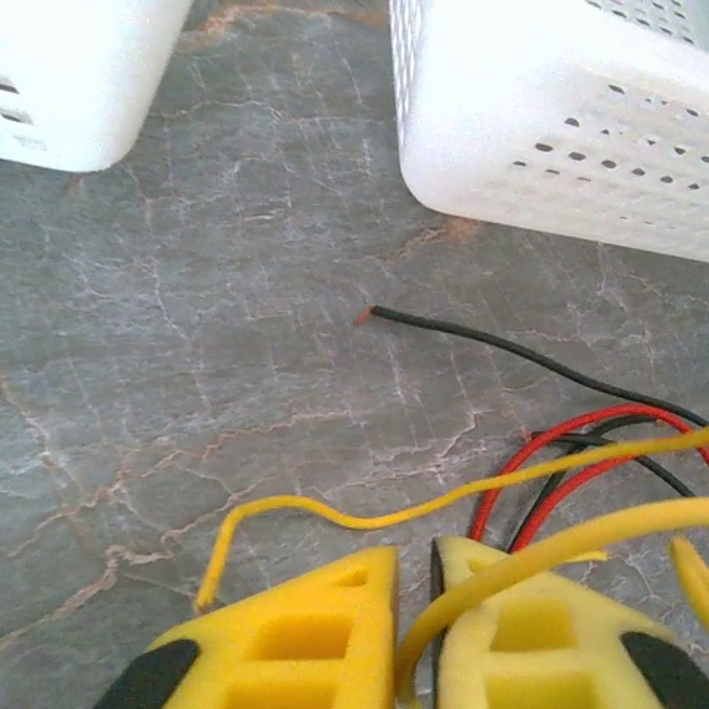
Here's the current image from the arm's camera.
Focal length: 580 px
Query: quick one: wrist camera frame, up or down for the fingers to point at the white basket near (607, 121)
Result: Up.
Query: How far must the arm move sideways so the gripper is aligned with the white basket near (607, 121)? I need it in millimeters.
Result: Right by 42 millimetres.
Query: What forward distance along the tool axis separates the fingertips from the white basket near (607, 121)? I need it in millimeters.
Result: 76 millimetres.
